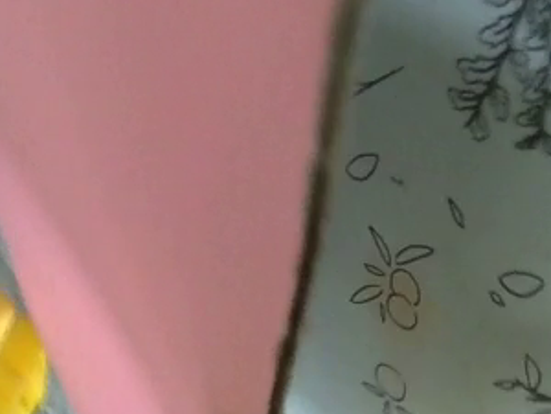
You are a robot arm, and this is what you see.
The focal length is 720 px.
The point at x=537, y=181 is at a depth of 68 millimeters.
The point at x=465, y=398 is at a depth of 86 millimeters.
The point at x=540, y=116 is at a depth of 65 millimeters.
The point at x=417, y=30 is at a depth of 73 millimeters.
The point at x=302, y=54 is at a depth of 84 millimeters.
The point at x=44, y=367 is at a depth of 287 millimeters.
